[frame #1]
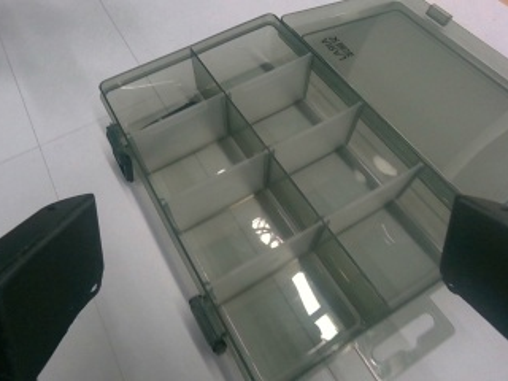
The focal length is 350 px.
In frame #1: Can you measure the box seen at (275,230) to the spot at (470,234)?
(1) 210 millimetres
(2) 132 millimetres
2

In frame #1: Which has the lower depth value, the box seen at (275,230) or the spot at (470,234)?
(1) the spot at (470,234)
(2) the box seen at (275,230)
1

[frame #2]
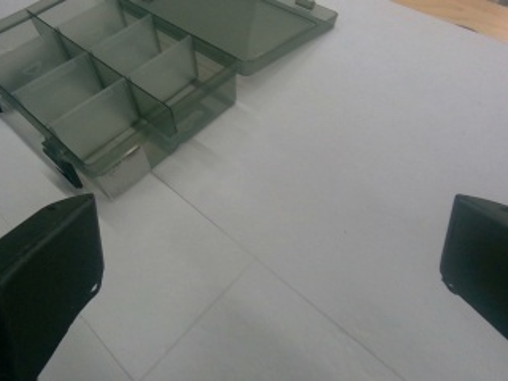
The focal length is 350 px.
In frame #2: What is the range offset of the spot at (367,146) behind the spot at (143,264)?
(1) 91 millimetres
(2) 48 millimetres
2

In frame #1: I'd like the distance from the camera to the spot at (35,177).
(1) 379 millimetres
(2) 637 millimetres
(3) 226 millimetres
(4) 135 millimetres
3

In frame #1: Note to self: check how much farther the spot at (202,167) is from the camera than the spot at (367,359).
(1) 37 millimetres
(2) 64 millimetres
2

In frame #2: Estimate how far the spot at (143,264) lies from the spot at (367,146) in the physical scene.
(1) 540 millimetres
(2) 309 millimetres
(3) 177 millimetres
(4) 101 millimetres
3

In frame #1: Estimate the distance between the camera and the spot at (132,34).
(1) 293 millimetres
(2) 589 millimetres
1

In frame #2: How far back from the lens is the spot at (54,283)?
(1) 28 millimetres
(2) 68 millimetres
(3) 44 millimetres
2

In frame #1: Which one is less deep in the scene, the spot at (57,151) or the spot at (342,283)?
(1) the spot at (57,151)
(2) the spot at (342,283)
2

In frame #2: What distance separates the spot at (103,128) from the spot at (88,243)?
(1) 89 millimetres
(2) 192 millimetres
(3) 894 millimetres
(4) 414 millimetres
2

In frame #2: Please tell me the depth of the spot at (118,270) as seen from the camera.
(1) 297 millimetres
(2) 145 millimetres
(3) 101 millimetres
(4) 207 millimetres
4

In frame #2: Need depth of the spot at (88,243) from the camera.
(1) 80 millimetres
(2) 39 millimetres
1

